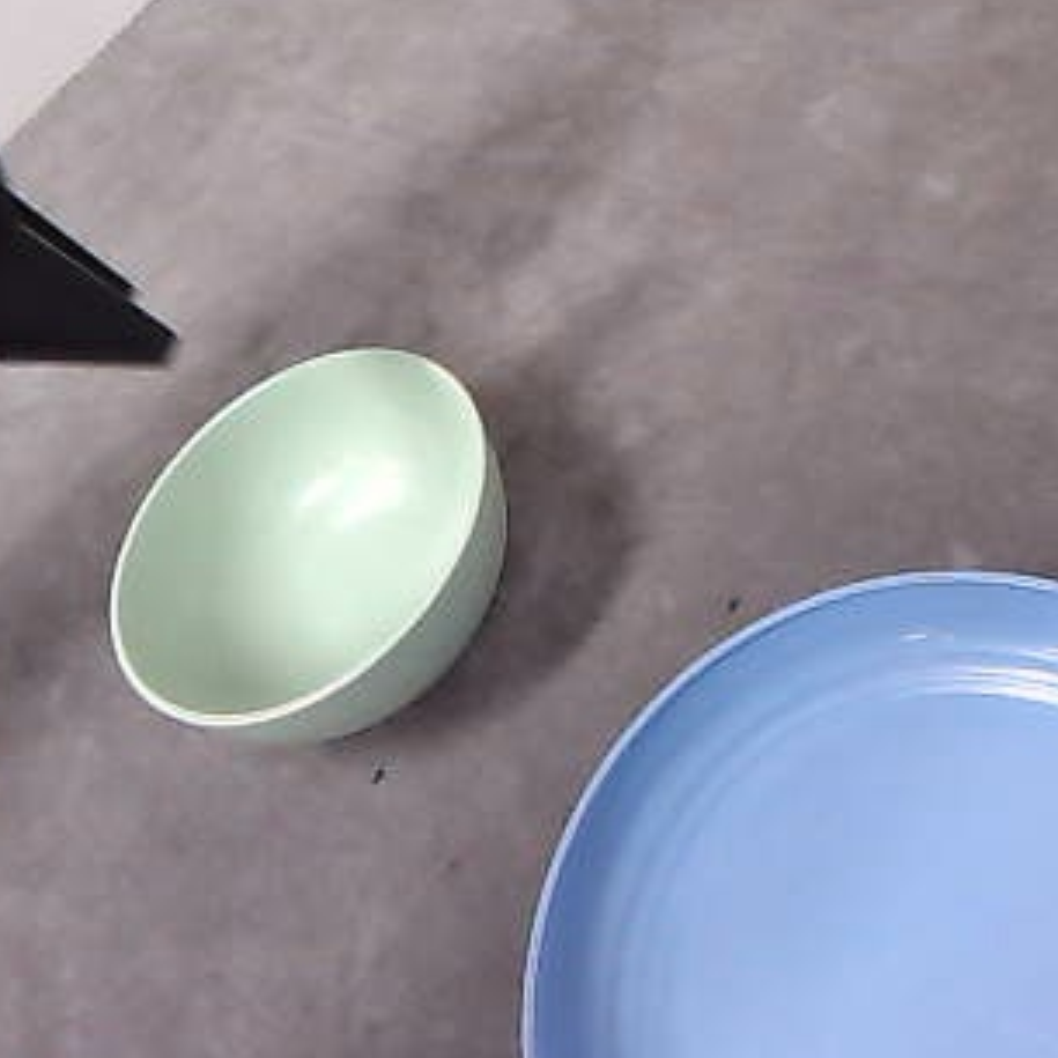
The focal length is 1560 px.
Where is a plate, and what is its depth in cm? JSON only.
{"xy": [893, 865], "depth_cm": 39.1}
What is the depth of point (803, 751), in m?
0.418
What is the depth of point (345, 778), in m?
0.489
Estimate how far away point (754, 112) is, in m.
0.606
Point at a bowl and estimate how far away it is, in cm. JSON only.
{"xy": [310, 535], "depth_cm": 55.7}
